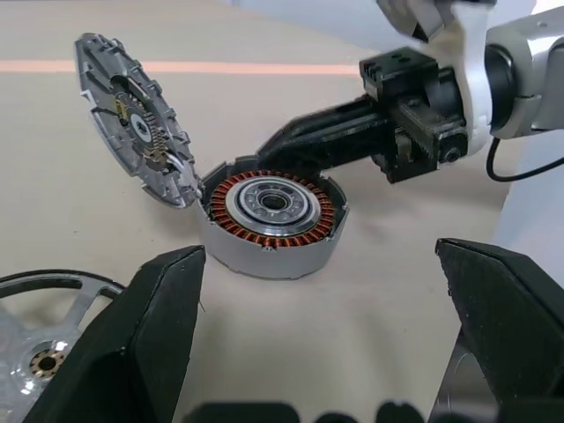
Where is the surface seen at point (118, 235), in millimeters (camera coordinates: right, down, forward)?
(-87, 12, 185)

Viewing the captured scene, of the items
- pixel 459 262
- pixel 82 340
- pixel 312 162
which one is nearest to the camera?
pixel 82 340

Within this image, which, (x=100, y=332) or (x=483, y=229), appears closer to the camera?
(x=100, y=332)

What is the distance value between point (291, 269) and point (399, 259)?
0.253 ft

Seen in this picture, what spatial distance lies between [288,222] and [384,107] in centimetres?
7.8

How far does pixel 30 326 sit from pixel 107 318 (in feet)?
0.338

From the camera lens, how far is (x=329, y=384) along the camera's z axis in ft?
0.488

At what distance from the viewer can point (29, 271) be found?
146mm

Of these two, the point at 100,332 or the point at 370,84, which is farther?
the point at 370,84

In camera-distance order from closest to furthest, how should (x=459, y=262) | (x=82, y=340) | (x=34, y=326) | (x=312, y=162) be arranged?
(x=82, y=340) < (x=459, y=262) < (x=34, y=326) < (x=312, y=162)

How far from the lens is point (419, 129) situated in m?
0.155

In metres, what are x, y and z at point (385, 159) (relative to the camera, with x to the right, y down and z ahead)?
(0.059, -0.031, 0.197)

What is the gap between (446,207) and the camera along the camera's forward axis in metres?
0.262

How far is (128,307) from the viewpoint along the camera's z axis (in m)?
0.067

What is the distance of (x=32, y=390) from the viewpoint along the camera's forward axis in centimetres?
11.3

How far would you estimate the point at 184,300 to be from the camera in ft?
0.278

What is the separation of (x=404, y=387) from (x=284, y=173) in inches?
4.96

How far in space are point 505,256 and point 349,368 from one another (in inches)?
3.98

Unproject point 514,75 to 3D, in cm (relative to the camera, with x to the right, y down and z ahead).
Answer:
(12.2, -7.3, 18.0)

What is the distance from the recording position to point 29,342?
0.402 ft

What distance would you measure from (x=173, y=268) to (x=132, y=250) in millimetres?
113

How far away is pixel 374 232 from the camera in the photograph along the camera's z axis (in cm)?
22.9
